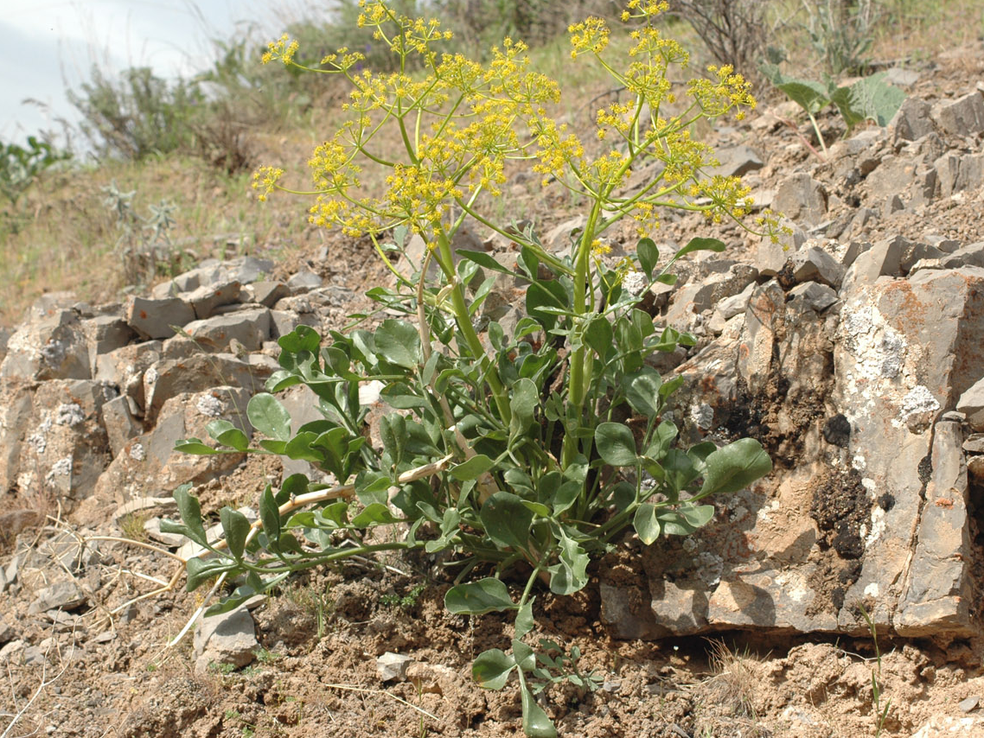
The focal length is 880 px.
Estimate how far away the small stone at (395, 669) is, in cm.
243.0
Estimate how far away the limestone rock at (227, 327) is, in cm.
379.9
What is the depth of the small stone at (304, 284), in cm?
427.3
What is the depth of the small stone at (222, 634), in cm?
248.8
